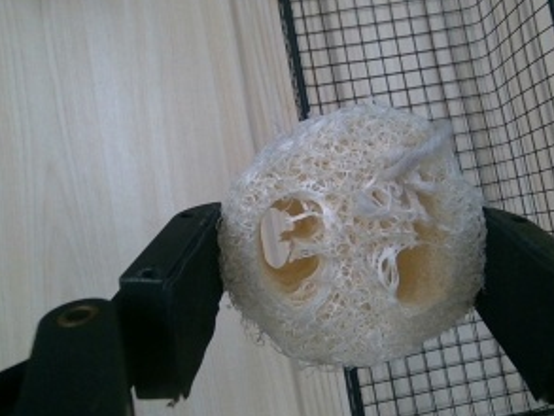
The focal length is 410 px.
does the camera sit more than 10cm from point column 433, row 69 yes
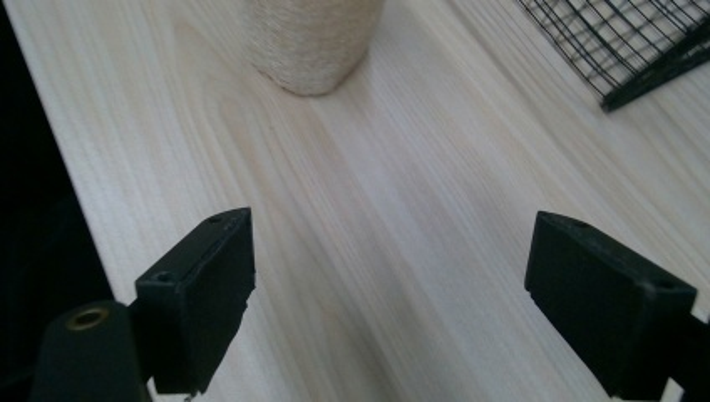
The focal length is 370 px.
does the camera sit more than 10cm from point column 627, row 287 no
